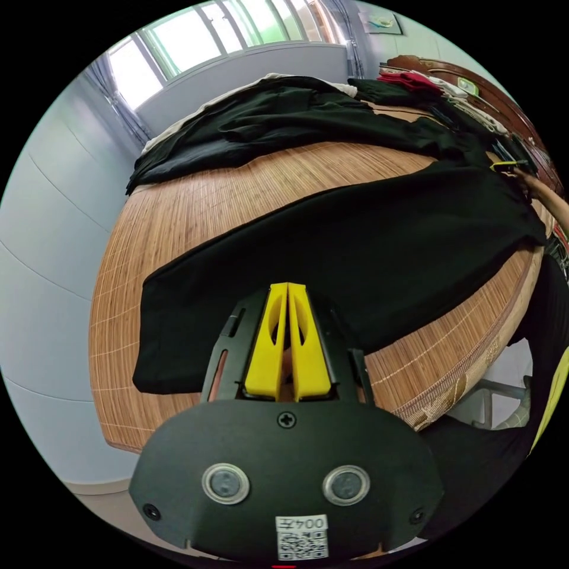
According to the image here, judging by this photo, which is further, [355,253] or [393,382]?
[355,253]

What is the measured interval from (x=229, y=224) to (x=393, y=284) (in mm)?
314

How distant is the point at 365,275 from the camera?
19.7cm

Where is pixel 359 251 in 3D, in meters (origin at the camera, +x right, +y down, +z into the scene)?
(0.100, -0.052, 0.212)

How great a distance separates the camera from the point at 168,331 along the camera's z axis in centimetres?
24.3

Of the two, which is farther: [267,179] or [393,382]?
[267,179]

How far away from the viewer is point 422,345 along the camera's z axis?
0.534 ft

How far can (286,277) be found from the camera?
0.223m

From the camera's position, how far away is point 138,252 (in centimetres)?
37.6

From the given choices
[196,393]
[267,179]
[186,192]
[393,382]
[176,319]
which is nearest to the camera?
[393,382]

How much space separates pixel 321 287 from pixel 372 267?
0.073 metres

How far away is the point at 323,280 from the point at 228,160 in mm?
491

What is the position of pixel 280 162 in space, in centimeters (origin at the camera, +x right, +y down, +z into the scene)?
(-1.4, -34.7, 38.0)

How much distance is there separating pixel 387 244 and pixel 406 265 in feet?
0.130

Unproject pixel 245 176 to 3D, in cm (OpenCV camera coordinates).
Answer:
(-11.2, -31.2, 39.0)

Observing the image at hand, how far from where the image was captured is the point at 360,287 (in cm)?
19.4

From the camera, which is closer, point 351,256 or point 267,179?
point 351,256

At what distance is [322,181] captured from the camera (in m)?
0.312

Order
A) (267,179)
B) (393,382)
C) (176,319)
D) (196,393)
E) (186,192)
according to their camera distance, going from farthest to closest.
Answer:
(186,192) > (267,179) > (176,319) > (196,393) > (393,382)

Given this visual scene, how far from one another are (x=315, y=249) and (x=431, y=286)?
0.558ft

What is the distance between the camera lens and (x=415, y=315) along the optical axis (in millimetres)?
170

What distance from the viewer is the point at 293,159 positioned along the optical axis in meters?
0.374

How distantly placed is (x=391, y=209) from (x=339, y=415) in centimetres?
29.4
